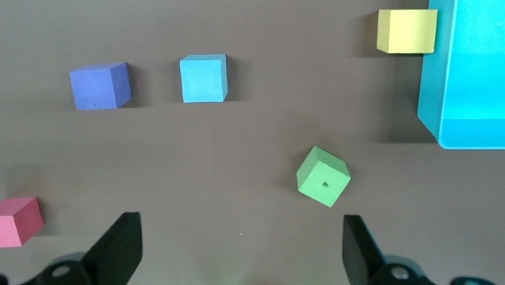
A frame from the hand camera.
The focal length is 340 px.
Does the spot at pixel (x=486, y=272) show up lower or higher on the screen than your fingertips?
lower

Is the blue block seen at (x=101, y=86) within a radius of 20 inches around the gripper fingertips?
yes

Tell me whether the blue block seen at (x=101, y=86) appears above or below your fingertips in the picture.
above

